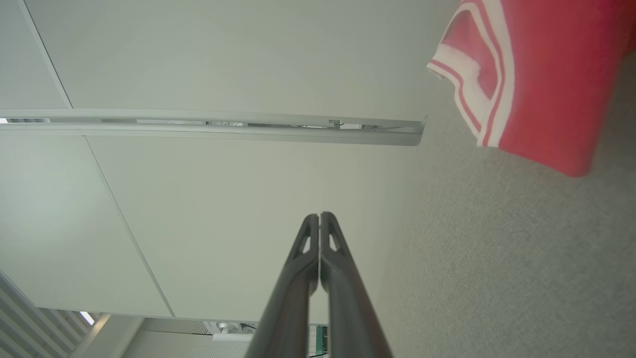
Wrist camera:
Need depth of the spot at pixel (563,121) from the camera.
10.1 centimeters

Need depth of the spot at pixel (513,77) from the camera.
12.5 centimeters

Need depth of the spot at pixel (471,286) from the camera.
21.6 centimeters

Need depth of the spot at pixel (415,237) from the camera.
36.8 centimeters

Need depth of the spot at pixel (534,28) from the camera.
10.8 centimeters

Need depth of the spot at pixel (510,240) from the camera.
17.3 centimeters

